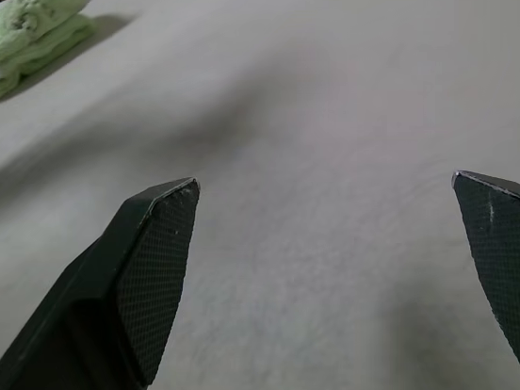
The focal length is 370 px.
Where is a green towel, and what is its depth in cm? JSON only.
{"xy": [77, 27], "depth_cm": 42.3}
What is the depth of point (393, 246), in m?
0.150
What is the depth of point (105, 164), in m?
0.241
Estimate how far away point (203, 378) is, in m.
0.135
